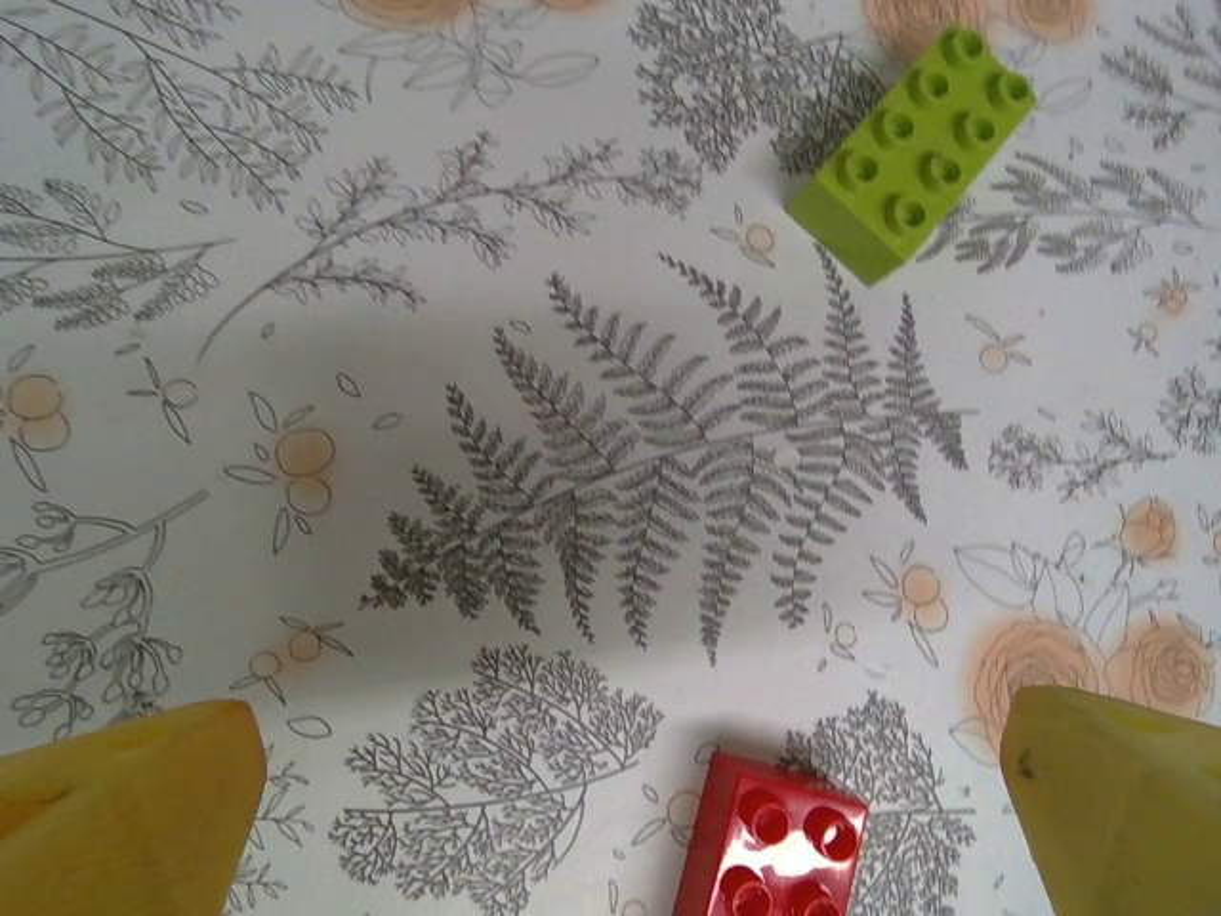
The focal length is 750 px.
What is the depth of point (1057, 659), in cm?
19.6
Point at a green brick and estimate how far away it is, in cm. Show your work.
Pixel: (914, 151)
Opposite edges: (832, 249), (999, 63)
Size in pixels = √((999 − 832)² + (249 − 63)²) = 250 px
Physical size ≈ 6.6 cm
Depth = focal length × physical size ÷ size in pixels = 750 × 6.6 ÷ 250 = 19.8 cm
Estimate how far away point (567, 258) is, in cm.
18.7
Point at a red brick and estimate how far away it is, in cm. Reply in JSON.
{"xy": [767, 840], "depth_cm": 15.6}
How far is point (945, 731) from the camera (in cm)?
18.9
